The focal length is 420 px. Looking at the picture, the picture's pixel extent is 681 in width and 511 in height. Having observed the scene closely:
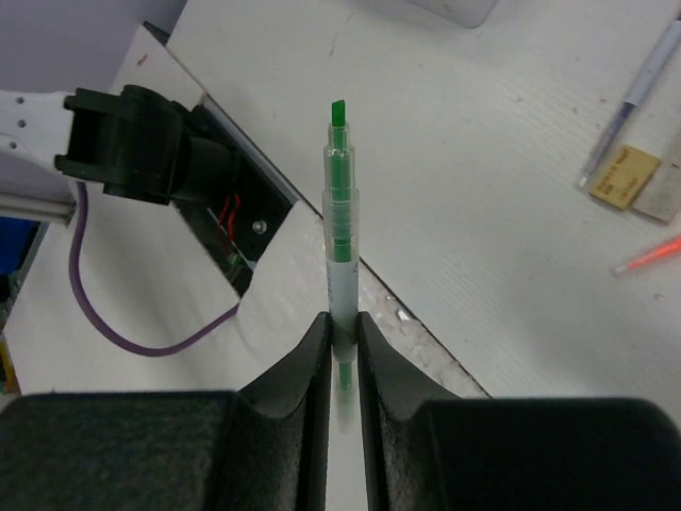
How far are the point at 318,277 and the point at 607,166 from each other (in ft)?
0.738

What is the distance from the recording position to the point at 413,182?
1.065 feet

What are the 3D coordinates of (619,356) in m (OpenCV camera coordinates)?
(0.158, 0.055, 0.241)

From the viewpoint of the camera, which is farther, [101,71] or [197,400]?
[101,71]

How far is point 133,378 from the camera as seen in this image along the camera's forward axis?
1.693ft

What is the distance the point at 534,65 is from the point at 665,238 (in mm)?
139

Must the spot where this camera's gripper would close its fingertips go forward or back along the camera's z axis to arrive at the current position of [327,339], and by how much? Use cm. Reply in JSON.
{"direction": "back", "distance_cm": 3.3}

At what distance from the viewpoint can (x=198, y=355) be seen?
450mm

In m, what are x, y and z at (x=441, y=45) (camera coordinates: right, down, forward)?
(0.071, -0.167, 0.319)

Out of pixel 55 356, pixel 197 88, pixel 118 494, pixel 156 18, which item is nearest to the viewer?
pixel 118 494

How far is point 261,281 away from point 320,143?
0.141 metres

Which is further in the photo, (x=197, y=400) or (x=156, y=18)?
(x=156, y=18)

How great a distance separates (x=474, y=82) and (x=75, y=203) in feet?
2.060

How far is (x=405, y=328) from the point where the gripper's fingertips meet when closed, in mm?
173

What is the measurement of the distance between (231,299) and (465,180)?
261mm

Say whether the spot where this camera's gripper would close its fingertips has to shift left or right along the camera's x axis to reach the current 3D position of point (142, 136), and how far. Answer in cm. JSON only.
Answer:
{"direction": "left", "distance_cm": 15.9}

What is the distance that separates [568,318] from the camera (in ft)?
0.846

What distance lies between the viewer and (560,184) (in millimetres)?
266

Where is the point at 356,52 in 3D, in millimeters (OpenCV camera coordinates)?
(7, -183, 364)

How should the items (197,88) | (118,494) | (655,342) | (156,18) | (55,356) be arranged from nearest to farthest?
(118,494)
(655,342)
(197,88)
(156,18)
(55,356)

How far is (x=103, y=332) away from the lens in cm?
30.6

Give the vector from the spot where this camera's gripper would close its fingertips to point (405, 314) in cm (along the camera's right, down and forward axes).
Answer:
(4.4, 2.2, 16.7)

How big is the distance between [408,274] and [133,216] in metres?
0.398

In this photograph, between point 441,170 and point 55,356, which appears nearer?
point 441,170

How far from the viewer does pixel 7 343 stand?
74.4cm

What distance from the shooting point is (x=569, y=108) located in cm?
26.6

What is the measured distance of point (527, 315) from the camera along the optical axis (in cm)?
27.2
